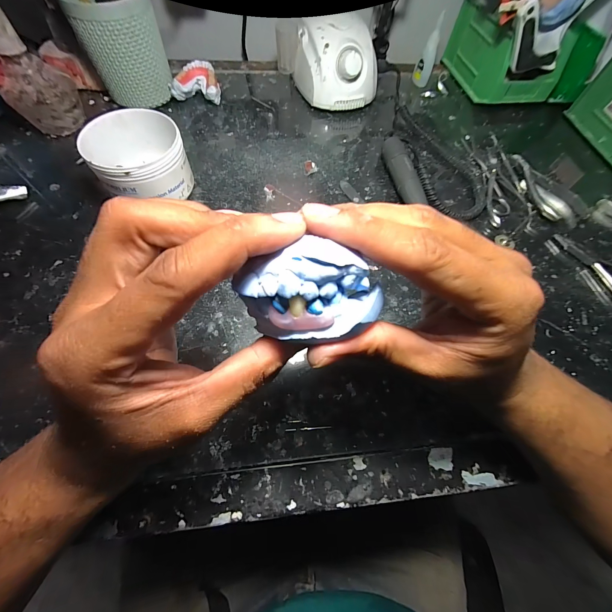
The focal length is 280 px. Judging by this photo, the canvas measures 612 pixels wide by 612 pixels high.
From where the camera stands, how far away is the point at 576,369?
25.4 cm

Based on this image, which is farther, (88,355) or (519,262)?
(519,262)

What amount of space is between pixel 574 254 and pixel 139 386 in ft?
1.402

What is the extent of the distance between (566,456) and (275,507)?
0.612 feet

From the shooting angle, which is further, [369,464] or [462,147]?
[462,147]

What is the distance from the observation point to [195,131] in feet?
1.225

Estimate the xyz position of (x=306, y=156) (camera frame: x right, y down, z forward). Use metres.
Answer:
(0.000, -0.198, 0.366)

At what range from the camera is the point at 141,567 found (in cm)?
36.2

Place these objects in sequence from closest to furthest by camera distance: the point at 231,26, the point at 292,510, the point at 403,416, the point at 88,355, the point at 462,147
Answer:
the point at 88,355, the point at 292,510, the point at 403,416, the point at 462,147, the point at 231,26

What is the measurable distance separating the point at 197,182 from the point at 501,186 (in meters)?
0.381

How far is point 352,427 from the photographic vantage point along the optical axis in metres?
0.225

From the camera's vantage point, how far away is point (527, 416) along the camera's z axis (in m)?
0.160

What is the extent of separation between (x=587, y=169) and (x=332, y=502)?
23.04 inches

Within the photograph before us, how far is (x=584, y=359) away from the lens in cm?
26.0

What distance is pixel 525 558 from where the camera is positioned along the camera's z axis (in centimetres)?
83.1

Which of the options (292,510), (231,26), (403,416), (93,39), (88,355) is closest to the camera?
(88,355)

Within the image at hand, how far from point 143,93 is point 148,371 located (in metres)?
0.429

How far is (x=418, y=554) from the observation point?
14.02 inches

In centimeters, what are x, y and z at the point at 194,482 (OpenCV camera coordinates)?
(-8.1, 12.8, 20.3)

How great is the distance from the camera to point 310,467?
21.2 cm

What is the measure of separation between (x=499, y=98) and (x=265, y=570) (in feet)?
2.385

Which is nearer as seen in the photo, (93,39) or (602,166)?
(93,39)

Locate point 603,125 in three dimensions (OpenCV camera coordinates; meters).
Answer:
(0.429, -0.260, 0.398)
